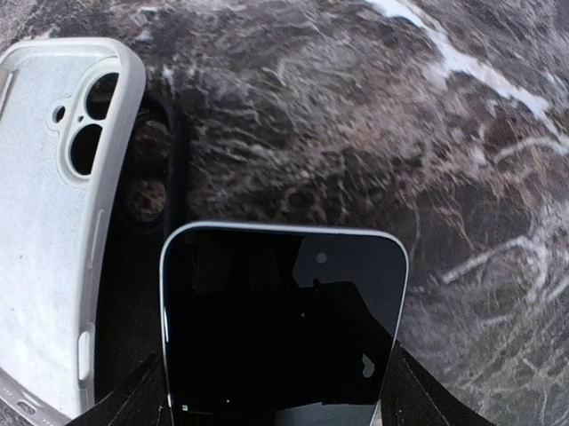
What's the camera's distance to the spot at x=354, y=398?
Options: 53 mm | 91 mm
91 mm
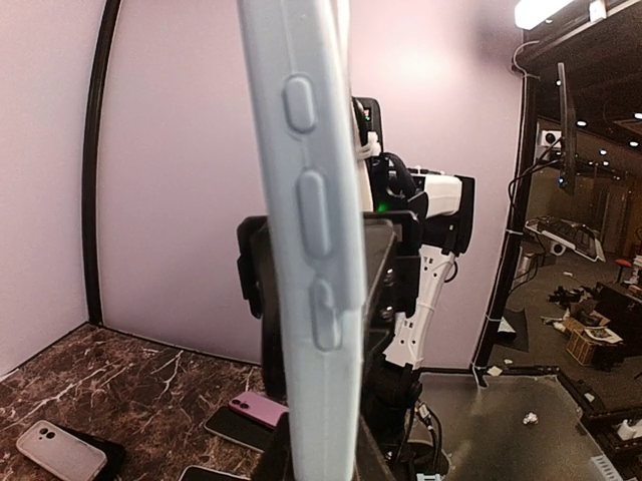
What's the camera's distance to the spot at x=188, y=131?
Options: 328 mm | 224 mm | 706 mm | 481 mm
706 mm
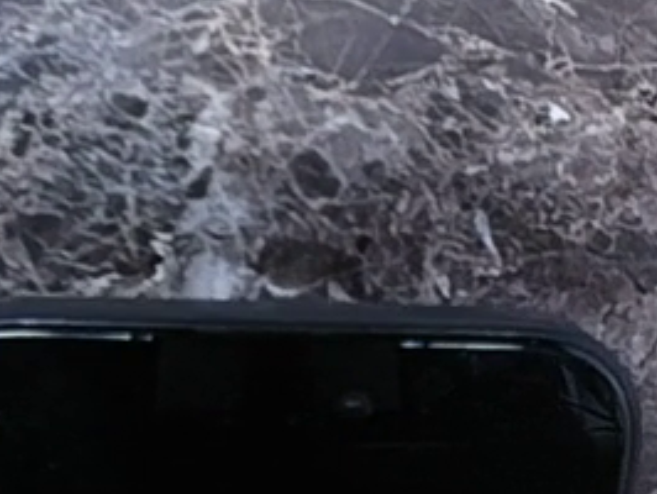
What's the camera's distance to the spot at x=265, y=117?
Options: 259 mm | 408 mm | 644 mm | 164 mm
164 mm
